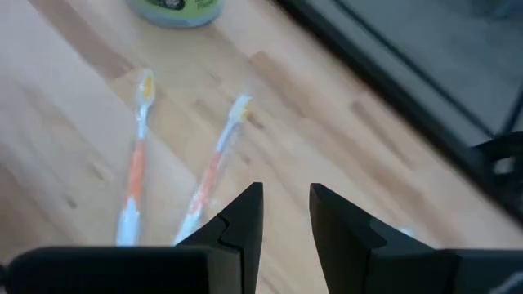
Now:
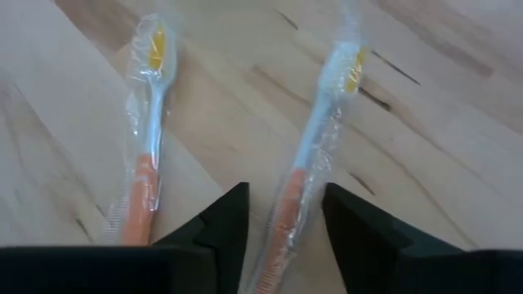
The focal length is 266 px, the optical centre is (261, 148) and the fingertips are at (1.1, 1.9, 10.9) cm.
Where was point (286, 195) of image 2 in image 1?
[210, 164]
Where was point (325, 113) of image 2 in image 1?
[231, 128]
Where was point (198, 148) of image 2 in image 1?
[165, 138]
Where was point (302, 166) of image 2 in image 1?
[219, 151]
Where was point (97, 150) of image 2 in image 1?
[106, 136]
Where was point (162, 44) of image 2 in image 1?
[149, 85]
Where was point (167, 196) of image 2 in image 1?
[149, 162]
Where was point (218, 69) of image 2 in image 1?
[177, 99]
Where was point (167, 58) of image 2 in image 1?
[151, 92]
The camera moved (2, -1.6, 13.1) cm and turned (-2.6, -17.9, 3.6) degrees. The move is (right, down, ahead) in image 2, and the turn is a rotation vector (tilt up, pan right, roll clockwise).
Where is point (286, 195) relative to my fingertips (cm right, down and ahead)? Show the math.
In image 1: (210, 164)
Lens distortion: small
Corrected for the turn = (210, 164) rotated by (2.6, 17.9, -3.6) degrees = (295, 152)
Shift in y = 152 - 195 = -43 px
Pixels from centre = 152 - 148 = 4 px
Depth = (focal length * move down - pixels from centre * move ahead) / shift = (266 * (-1.6) - 4 * 13.1) / (-43) = (-425.6 - 52.4) / (-43) = -478 / (-43) = 11.1 cm
Right of the camera = (x - centre x) * depth / focal length = (286 - 261) * 11.1 / 266 = 1.0 cm
Down from the camera = (y - centre y) * depth / focal length = (195 - 148) * 11.1 / 266 = 2.0 cm
From the fingertips = (right, down, depth) - fingertips = (1.0, 2.0, 11.1) - (1.1, 1.9, 10.9) = (-0.1, 0.1, 0.2) cm
Would the fingertips close on that exact spot? yes
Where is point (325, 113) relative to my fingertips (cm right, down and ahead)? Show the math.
In image 1: (231, 128)
Lens distortion: small
Corrected for the turn = (231, 128) rotated by (2.6, 17.9, -3.6) degrees = (313, 115)
Shift in x = 313 - 325 = -12 px
Pixels from centre = 313 - 261 = 52 px
Depth = (focal length * move right - pixels from centre * move ahead) / shift = (266 * 2 - 52 * 13.1) / (-12) = (532 - 681.2) / (-12) = -149.2 / (-12) = 12.4 cm
Right of the camera = (x - centre x) * depth / focal length = (325 - 261) * 12.4 / 266 = 3.0 cm
Down from the camera = (y - centre y) * depth / focal length = (113 - 148) * 12.4 / 266 = -1.6 cm
From the fingertips = (right, down, depth) - fingertips = (3.0, -1.6, 12.4) - (1.1, 1.9, 10.9) = (1.9, -3.5, 1.5) cm
Would the fingertips close on that exact spot? no
